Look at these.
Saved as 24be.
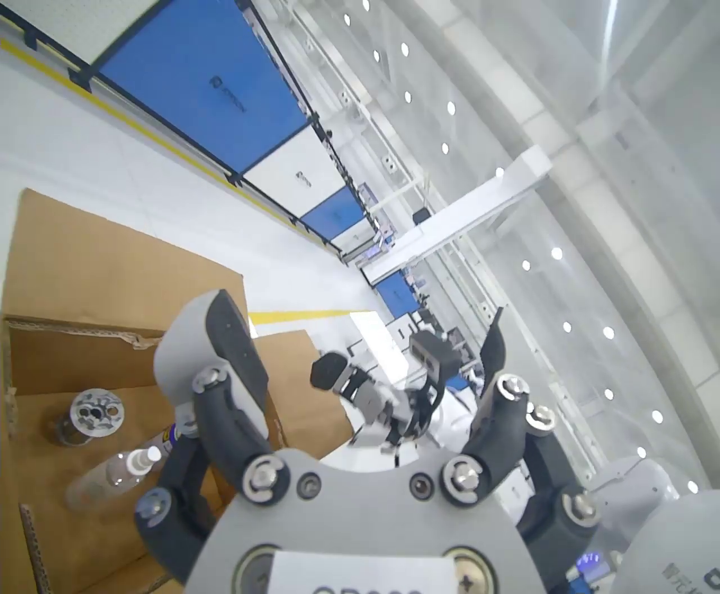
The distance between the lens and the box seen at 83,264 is 0.25 m.
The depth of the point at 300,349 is 0.53 m.
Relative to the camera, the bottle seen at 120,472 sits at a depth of 0.23 m.
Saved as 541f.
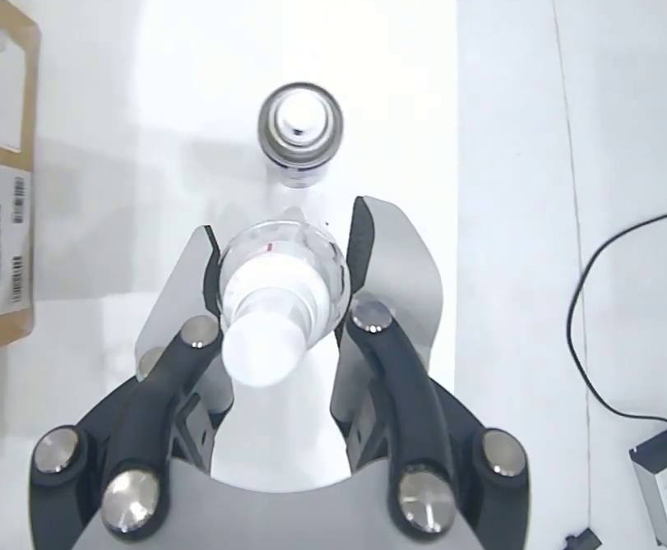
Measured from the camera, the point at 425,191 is 0.28 m away.
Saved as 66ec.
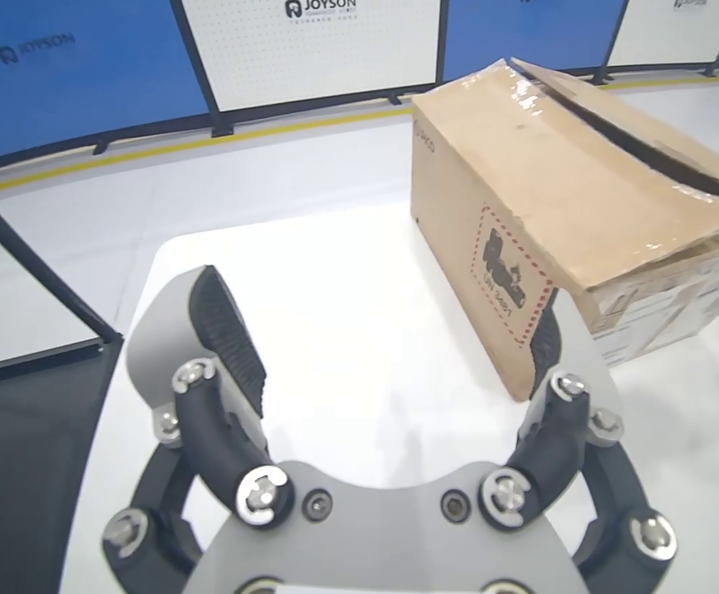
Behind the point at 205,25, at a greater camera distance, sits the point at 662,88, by 0.52 m.
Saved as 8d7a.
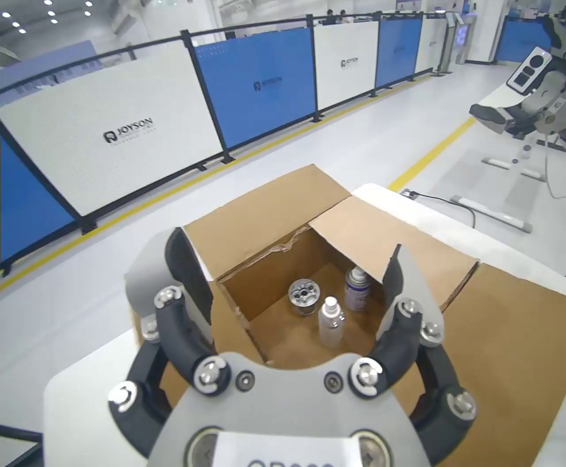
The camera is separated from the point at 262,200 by 0.40 m.
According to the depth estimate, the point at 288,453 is 0.04 m from the camera.
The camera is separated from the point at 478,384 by 0.18 m.
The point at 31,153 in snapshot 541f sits 0.26 m from the camera.
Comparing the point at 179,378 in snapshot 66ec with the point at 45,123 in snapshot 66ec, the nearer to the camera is the point at 179,378 in snapshot 66ec.
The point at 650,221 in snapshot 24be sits 4.05 m from the camera.
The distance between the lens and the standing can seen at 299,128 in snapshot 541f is 0.17 m.
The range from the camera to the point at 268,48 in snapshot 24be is 1.97 m.
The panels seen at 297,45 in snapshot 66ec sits 1.82 m from the camera.
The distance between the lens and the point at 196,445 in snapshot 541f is 0.09 m.
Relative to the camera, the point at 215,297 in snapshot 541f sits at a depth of 0.11 m.
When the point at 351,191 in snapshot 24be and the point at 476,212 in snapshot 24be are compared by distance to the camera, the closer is the point at 351,191 in snapshot 24be.
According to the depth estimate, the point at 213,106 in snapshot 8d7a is 2.03 m from the camera.
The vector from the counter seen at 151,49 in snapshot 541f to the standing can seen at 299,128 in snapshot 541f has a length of 0.18 m.
